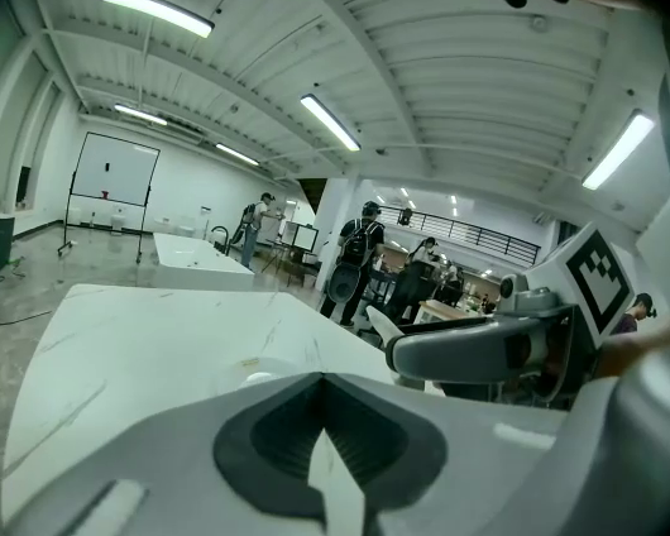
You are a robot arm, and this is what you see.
Which is closer to where the photo was taken from, the spot at pixel (400,311) or the spot at pixel (226,374)?
=> The spot at pixel (226,374)
how far away is the spot at pixel (298,348) from the spot at pixel (237,137)
In meters, please.
=> 4.97 meters
checking depth order, the spot at pixel (298,348) or the spot at pixel (421,280) nearer the camera?
=> The spot at pixel (298,348)
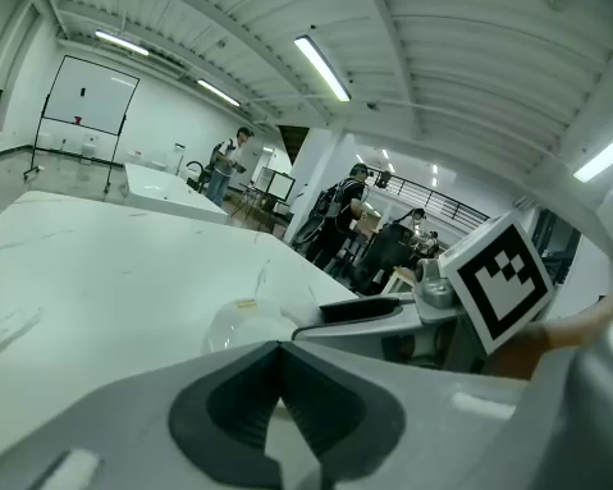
Which is closer to where the photo was taken from, the spot at pixel (387,266) or the spot at pixel (155,271)?
=> The spot at pixel (155,271)
how far away is the spot at pixel (416,363) from the spot at pixel (238,289)
In meters, please.
=> 0.26 meters
checking depth order, the spot at pixel (416,363) or the spot at pixel (233,288) nearer the camera?
=> The spot at pixel (416,363)
